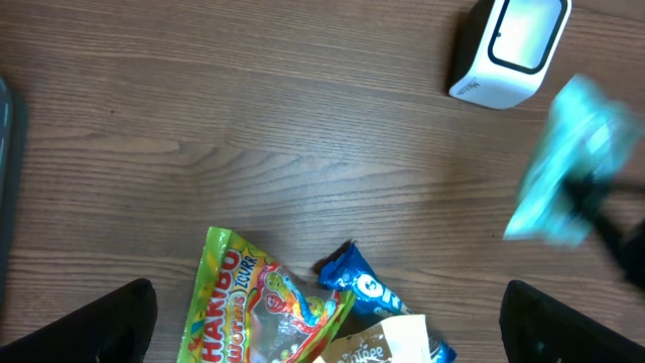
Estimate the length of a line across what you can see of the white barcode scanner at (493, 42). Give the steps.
Real size ≈ 10.2 cm
Edges: (462, 32), (549, 61)
Apparent size = √((549 − 462)² + (61 − 32)²) = 92 px
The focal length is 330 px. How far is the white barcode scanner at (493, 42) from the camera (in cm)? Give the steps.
Distance = focal length × real size ÷ apparent size = 330 × 10.2 ÷ 92 = 36.6 cm
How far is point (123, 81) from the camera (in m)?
0.346
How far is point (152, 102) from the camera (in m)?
0.350
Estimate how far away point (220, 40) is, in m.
0.366
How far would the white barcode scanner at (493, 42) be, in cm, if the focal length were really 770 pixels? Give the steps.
Distance = focal length × real size ÷ apparent size = 770 × 10.2 ÷ 92 = 85.4 cm
